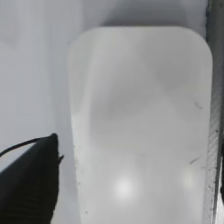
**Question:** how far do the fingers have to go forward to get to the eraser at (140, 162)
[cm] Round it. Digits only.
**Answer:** 2

